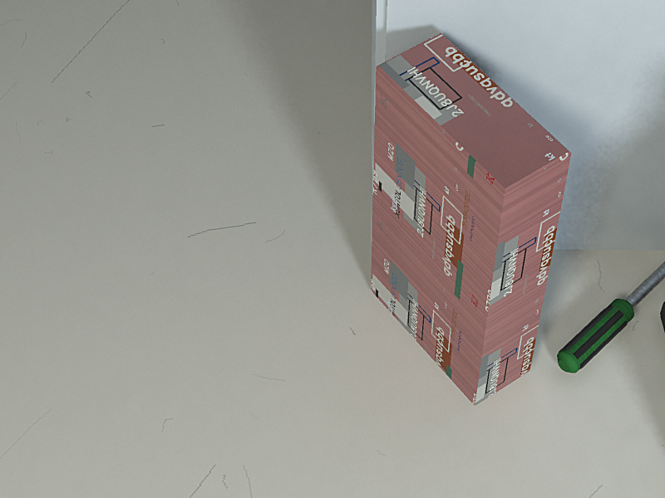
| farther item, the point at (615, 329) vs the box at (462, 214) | the point at (615, 329) |
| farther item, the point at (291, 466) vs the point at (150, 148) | the point at (150, 148) |
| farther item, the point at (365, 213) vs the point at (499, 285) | the point at (365, 213) |
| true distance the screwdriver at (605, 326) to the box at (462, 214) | 15cm |
